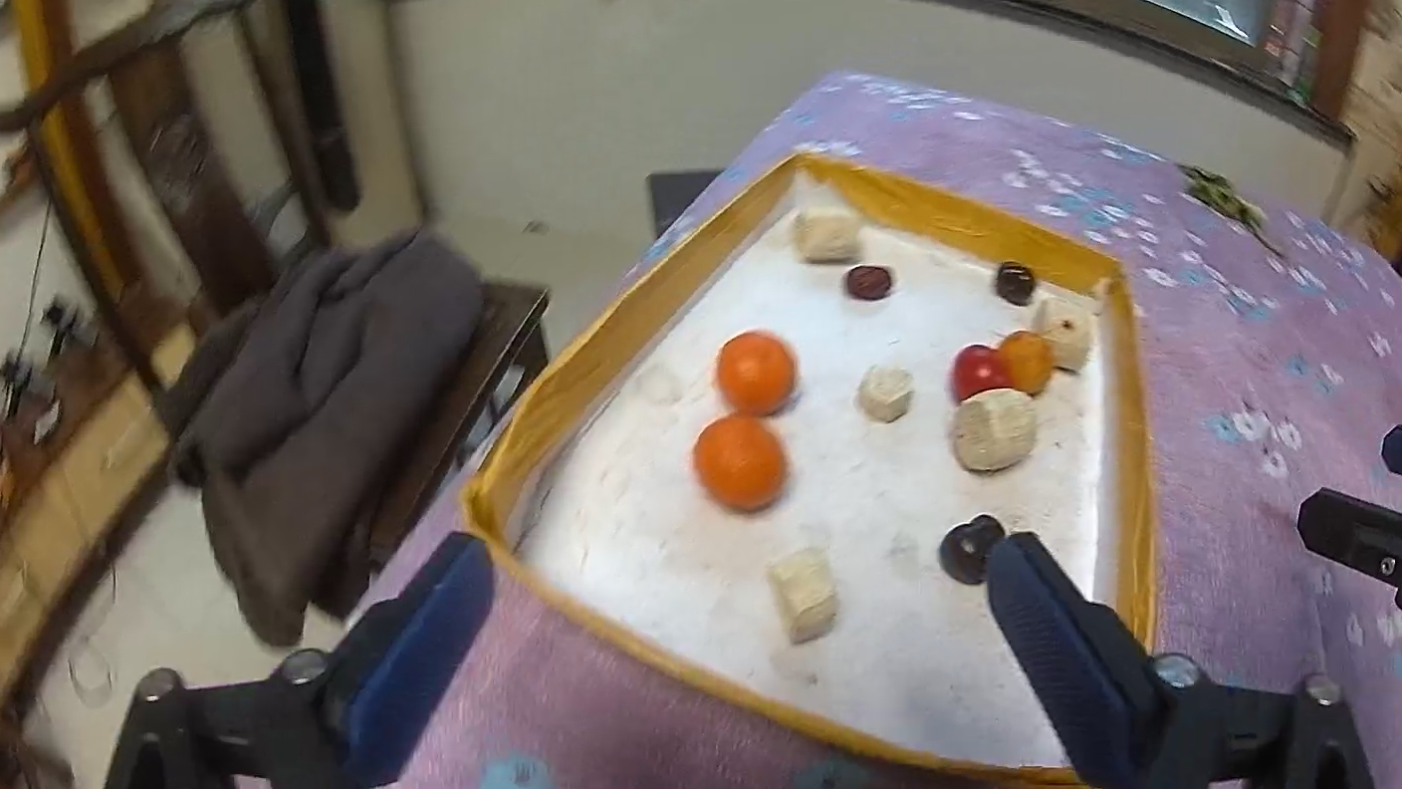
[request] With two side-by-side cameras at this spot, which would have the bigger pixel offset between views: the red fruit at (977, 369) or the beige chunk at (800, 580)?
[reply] The beige chunk
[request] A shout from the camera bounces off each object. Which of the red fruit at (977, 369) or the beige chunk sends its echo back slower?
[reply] The red fruit
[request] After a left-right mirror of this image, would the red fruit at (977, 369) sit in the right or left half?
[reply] Left
